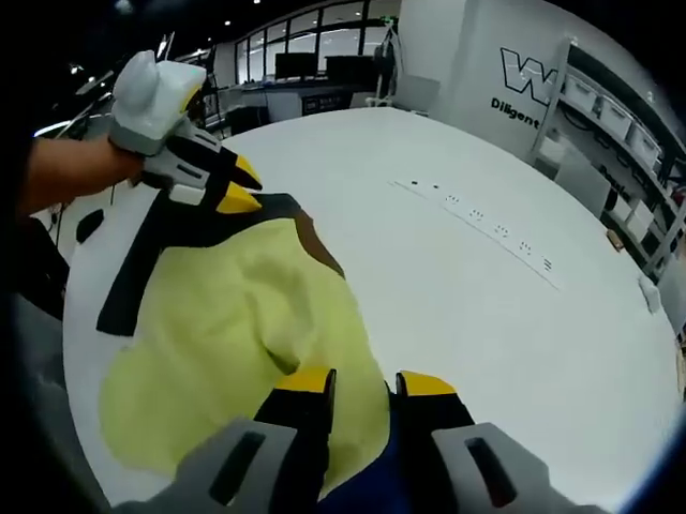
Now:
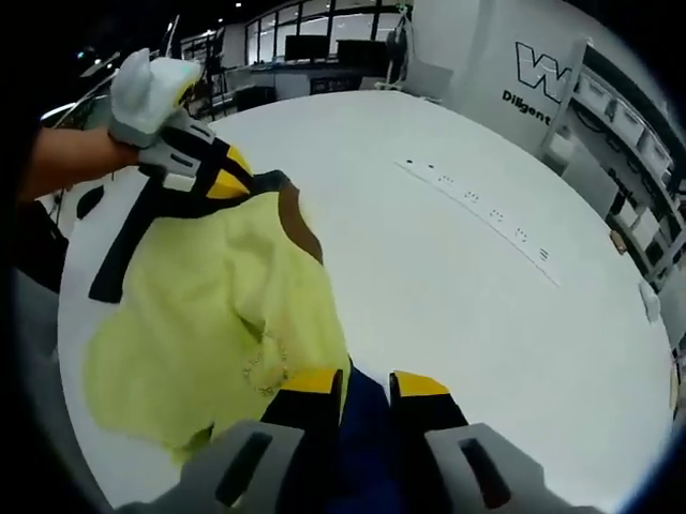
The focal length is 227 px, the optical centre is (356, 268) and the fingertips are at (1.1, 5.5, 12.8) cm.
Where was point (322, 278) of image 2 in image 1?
[347, 308]
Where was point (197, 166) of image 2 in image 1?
[206, 177]
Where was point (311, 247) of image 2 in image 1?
[335, 267]
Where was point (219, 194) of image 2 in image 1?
[230, 208]
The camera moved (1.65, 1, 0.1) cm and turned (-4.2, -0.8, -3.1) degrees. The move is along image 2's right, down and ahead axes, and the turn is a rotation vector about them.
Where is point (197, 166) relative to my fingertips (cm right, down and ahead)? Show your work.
Same point in image 1: (206, 177)
Lens distortion: too large to triangulate
Estimated depth ≈ 15.7 cm
Right of the camera ≈ -14.8 cm
Down from the camera ≈ -9.5 cm
From the fingertips = (right, down, depth) − fingertips = (-14.8, -9.5, 15.7) − (1.1, 5.5, 12.8) = (-15.9, -15.0, 2.9) cm
Between the fingers? no
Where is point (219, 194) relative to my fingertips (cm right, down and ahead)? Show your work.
Same point in image 1: (230, 208)
Lens distortion: too large to triangulate
Estimated depth ≈ 18.6 cm
Right of the camera ≈ -13.6 cm
Down from the camera ≈ -7.4 cm
From the fingertips = (right, down, depth) − fingertips = (-13.6, -7.4, 18.6) − (1.1, 5.5, 12.8) = (-14.7, -12.9, 5.8) cm
Between the fingers? no
